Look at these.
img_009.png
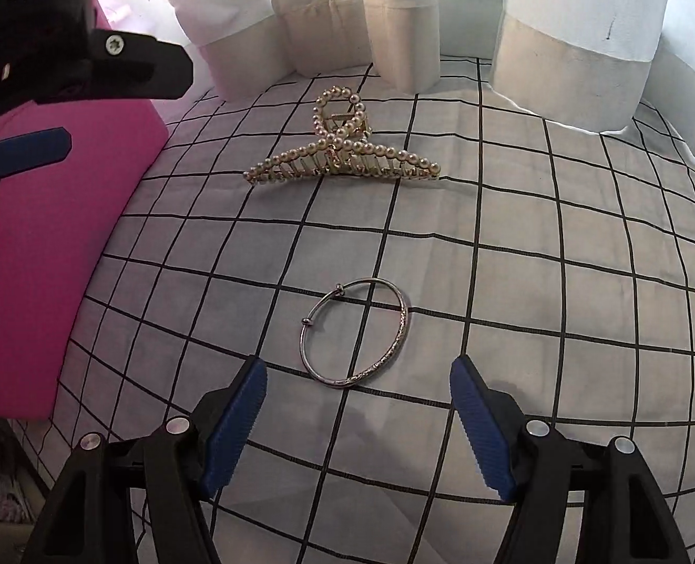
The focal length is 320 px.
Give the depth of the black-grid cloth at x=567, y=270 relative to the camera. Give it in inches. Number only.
5.4
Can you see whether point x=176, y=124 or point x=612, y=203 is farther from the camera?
point x=176, y=124
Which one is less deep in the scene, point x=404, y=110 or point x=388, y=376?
point x=388, y=376
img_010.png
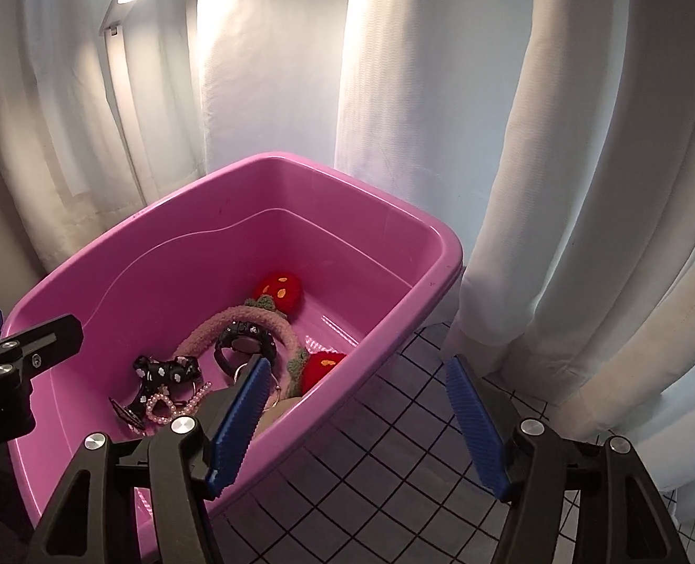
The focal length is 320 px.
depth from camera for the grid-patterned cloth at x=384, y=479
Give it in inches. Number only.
10.9
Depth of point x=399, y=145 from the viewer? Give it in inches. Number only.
9.4
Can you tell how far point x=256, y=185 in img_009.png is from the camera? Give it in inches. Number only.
8.1
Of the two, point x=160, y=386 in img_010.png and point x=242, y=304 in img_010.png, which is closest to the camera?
point x=160, y=386 in img_010.png
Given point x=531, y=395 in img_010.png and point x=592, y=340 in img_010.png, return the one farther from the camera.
point x=531, y=395 in img_010.png
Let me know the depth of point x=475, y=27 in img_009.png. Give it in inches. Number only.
7.9
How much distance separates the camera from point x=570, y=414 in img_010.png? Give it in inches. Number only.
10.6
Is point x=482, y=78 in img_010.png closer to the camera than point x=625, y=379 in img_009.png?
no
